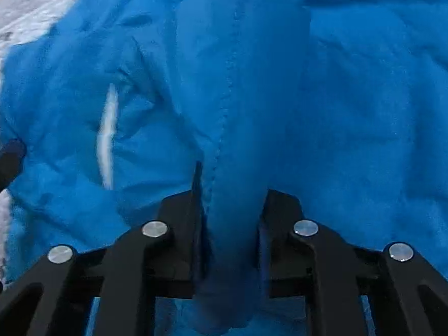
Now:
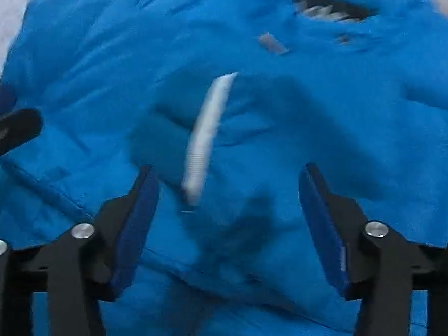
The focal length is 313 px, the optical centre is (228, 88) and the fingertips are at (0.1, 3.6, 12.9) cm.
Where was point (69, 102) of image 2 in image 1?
[44, 136]
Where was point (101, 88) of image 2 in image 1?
[58, 115]
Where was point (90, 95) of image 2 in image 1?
[56, 122]
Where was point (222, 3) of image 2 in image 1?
out of view
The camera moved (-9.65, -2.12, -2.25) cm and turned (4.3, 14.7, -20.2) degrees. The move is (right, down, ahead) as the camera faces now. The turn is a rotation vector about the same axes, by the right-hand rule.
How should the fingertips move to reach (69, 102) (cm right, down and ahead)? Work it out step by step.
Match in image 1: (44, 136)
Lens distortion: too large to triangulate
Estimated depth: about 20.9 cm
Right of the camera: about -11.7 cm
Down from the camera: about 1.1 cm
From the fingertips = (right, down, depth) - fingertips = (-11.7, 1.1, 20.9) - (0.1, 3.6, 12.9) = (-11.8, -2.5, 8.0) cm
Would the fingertips close on that exact spot? no
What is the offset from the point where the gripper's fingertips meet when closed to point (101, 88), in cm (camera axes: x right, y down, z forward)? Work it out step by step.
Match in image 1: (58, 115)
Lens distortion: too large to triangulate
Estimated depth: about 21.3 cm
Right of the camera: about -9.2 cm
Down from the camera: about 0.0 cm
From the fingertips = (right, down, depth) - fingertips = (-9.2, 0.0, 21.3) - (0.1, 3.6, 12.9) = (-9.3, -3.6, 8.4) cm
Would the fingertips close on that exact spot? no
